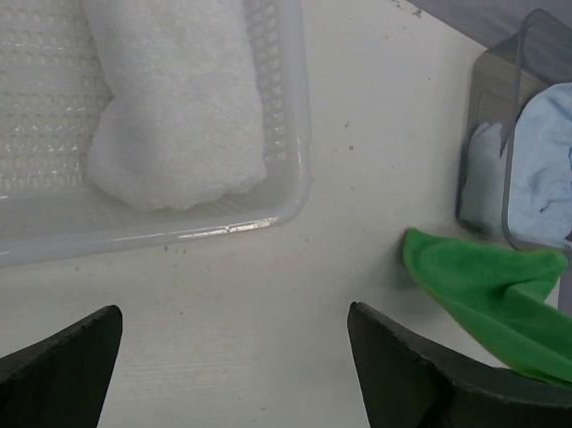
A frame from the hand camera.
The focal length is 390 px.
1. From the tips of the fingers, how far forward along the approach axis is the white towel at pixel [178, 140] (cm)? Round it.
14 centimetres
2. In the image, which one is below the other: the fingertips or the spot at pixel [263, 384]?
The spot at pixel [263, 384]
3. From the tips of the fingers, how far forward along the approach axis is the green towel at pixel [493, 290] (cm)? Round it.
19 centimetres
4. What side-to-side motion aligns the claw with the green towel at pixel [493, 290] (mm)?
297 millimetres to the right
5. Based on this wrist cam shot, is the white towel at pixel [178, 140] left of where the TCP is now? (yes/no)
Yes
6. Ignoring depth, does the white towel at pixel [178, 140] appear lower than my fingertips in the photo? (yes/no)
No
